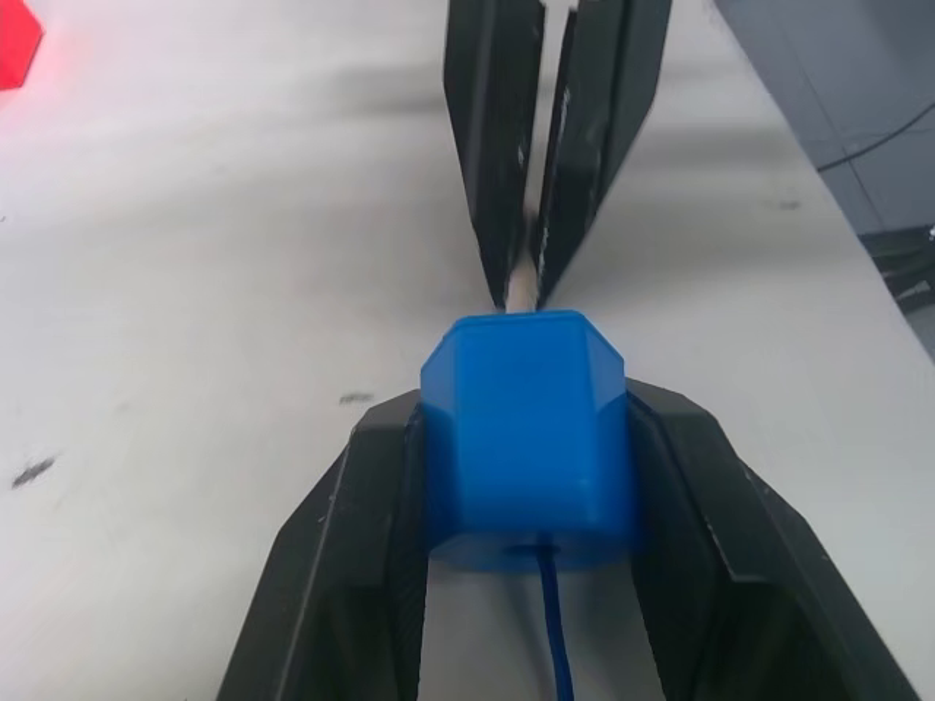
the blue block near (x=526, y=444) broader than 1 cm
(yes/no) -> yes
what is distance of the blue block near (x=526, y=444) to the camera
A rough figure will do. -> Roughly 3 in from the viewpoint.
